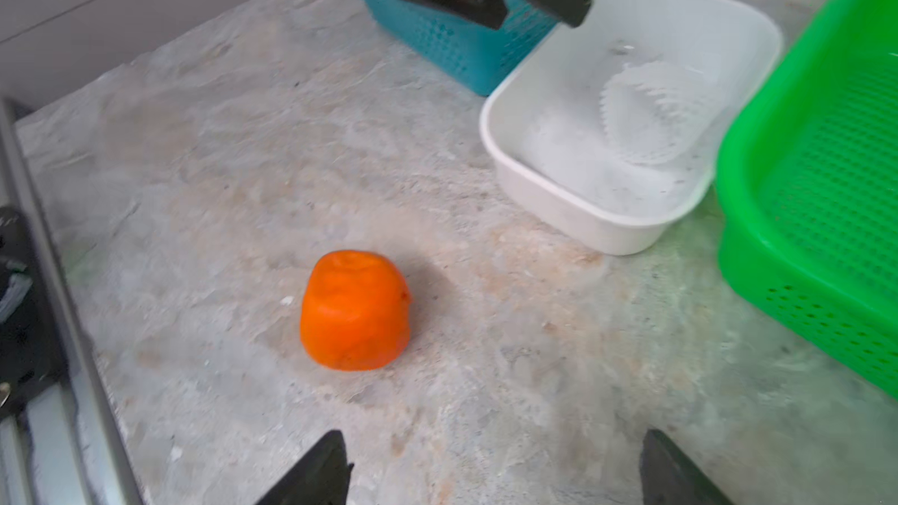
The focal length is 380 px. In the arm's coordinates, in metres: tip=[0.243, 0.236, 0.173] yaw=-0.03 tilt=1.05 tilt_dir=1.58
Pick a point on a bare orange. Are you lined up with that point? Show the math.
Bare orange: pixel (353, 310)
Spot straight below the gripper: (509, 480)
Error right in the image: about -0.087 m
Error up in the image: about 0.075 m
Image right, in the arm's axes = (cos(yaw), sin(yaw)) = (cos(-0.03), sin(-0.03)) = (1.000, -0.030)
Image up, in the arm's axes = (-sin(yaw), cos(yaw)) = (0.030, 1.000)
Move = error right * image right + error up * image up = -0.087 * (1.000, -0.030) + 0.075 * (0.030, 1.000) = (-0.085, 0.078) m
New position = tip + move = (0.243, 0.236) + (-0.085, 0.078) = (0.158, 0.314) m
Distance to move = sqrt((-0.085)^2 + 0.078^2) = 0.115 m
Lined up (within 0.02 m)? 0.115 >= 0.02, so no
